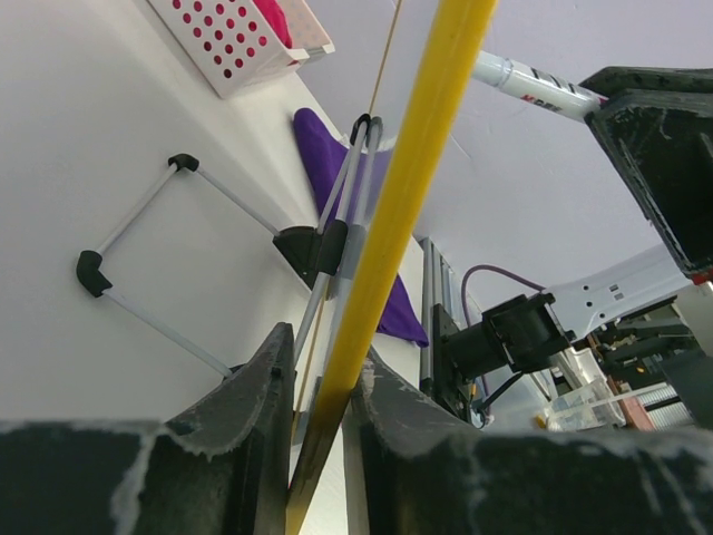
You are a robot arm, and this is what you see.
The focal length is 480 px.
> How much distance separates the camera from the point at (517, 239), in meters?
0.877
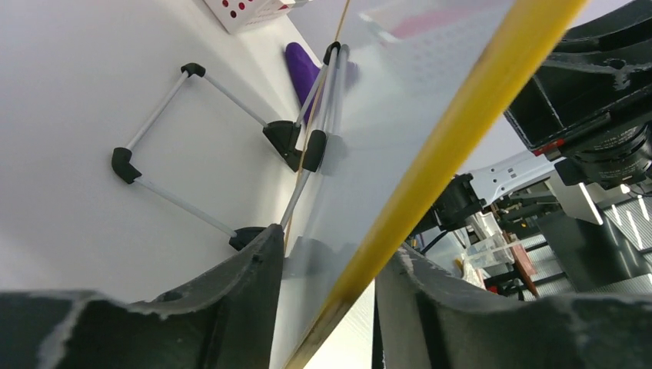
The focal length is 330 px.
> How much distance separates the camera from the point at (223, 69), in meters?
0.382
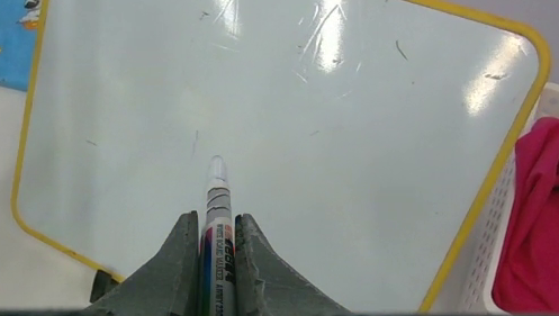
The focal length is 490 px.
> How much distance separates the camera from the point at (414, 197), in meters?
0.319
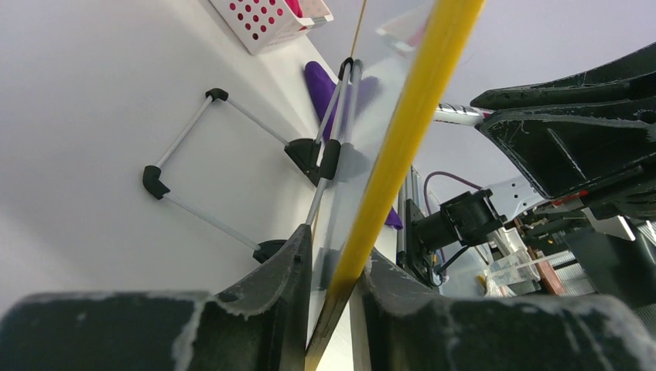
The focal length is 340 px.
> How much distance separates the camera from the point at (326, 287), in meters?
0.100
